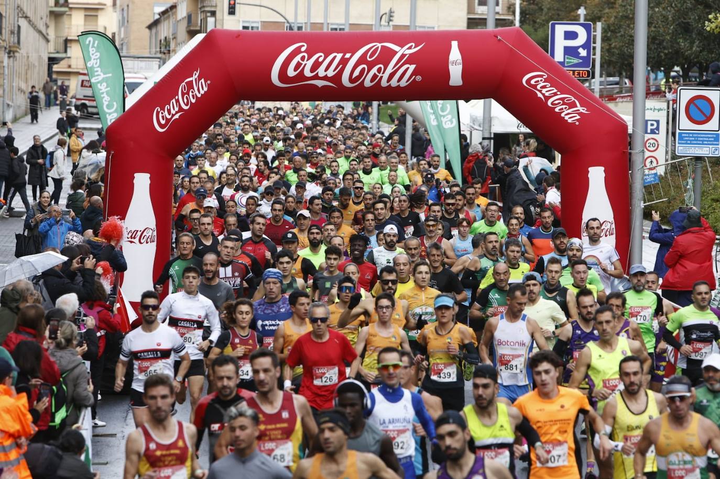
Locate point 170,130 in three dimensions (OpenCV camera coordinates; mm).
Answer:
(-2178, -1250, 14273)

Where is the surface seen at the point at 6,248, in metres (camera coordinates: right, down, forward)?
(-5.95, 0.16, 20.94)

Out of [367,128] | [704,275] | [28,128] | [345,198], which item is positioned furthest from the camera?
[28,128]

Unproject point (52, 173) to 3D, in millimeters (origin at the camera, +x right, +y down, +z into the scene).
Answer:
(-6415, -1389, 25984)

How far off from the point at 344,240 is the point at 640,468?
726 centimetres

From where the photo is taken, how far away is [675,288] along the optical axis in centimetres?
1360

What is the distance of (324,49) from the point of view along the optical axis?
14.2 meters

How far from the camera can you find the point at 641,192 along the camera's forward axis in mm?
14836

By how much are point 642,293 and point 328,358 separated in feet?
11.5

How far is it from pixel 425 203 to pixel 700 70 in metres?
30.9

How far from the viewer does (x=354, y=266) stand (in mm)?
12133

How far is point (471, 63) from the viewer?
1424cm

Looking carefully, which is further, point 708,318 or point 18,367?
point 708,318

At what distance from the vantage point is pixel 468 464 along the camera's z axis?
23.6 feet

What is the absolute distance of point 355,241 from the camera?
520 inches

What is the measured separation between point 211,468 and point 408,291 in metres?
5.01

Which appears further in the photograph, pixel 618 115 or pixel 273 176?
pixel 273 176

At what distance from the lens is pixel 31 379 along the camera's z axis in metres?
8.41

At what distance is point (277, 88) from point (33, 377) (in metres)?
6.63

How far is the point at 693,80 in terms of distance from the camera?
2160 inches

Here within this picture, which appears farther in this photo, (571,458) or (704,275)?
(704,275)

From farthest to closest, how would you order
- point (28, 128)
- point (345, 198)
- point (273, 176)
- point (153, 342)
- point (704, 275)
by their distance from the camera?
point (28, 128)
point (273, 176)
point (345, 198)
point (704, 275)
point (153, 342)

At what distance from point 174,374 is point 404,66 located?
4.94 meters
